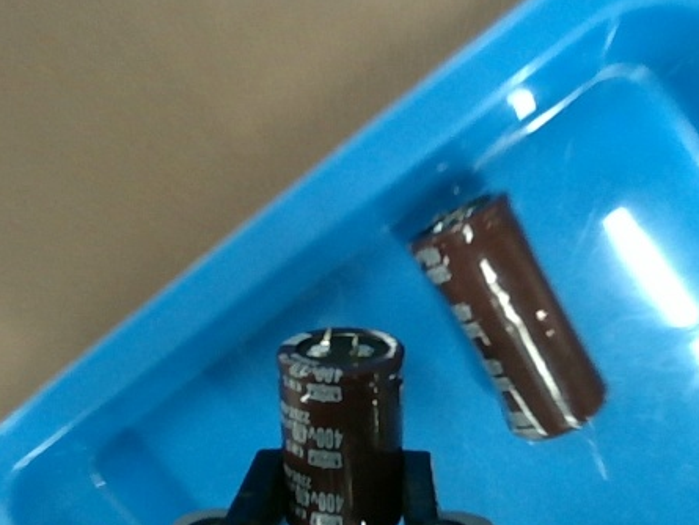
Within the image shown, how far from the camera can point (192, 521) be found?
12.7cm

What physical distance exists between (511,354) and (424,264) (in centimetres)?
3.1

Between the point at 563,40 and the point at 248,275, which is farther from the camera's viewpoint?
the point at 248,275

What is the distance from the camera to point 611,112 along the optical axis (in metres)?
0.16

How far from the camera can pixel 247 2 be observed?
0.17 m

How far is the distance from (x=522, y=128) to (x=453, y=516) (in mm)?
100

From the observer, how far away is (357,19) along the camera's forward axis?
0.555 ft

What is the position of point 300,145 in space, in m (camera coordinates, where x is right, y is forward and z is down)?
(-0.014, 0.179, -0.034)

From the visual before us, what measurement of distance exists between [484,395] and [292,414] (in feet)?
0.24

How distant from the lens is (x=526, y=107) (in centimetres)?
15.2

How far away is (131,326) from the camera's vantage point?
0.530ft

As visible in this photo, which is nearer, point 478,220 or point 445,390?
point 478,220

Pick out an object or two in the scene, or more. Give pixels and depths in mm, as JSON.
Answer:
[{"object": "electrolytic capacitor", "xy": [340, 436], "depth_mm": 129}]

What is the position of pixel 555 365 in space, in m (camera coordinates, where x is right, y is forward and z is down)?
(0.052, 0.150, 0.026)

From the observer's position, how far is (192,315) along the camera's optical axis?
0.16 m

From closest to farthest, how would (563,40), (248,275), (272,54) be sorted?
1. (563,40)
2. (248,275)
3. (272,54)

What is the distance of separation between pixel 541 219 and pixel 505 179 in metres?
0.01

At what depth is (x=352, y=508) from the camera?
0.433ft
